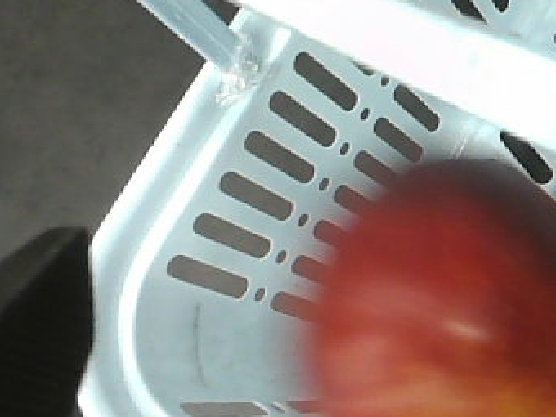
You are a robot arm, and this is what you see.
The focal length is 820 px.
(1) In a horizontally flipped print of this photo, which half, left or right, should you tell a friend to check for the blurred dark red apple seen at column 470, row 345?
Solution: left
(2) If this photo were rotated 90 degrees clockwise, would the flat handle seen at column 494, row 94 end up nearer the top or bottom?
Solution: bottom
